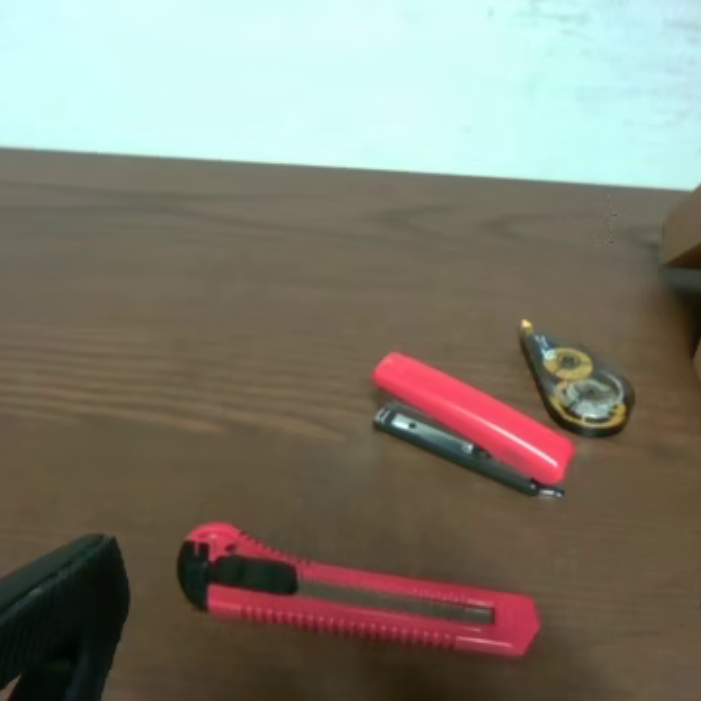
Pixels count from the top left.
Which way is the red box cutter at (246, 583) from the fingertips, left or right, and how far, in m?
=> Probably 0.065 m to the left.
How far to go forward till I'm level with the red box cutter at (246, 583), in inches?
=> About 4.3 in.
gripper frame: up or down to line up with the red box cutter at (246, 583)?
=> Move the gripper down.
